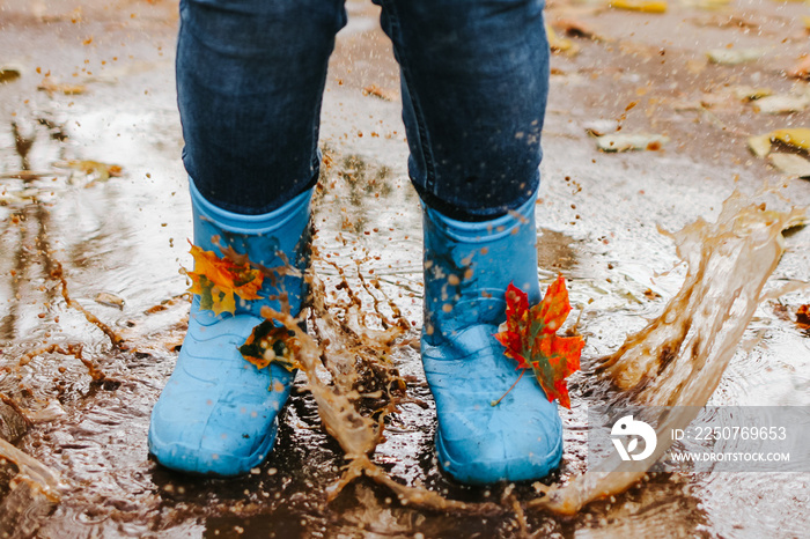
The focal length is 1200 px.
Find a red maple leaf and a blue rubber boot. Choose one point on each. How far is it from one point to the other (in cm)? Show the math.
Red maple leaf: pixel (542, 338), depth ≈ 78.3 cm
Blue rubber boot: pixel (212, 362), depth ≈ 79.1 cm
Gap in the image plane ≈ 21.8 cm
Depth gap = 79.1 - 78.3 = 0.8 cm
Straight-line distance = √(gap in the image plane² + depth gap²) = √(21.8² + 0.8²) = 21.8 cm
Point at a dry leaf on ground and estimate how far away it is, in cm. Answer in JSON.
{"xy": [631, 142], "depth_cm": 127.8}
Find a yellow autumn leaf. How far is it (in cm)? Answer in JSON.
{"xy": [222, 281], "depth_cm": 78.8}
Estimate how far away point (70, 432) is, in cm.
78.3
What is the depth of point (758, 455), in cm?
78.2
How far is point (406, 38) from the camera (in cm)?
70.3
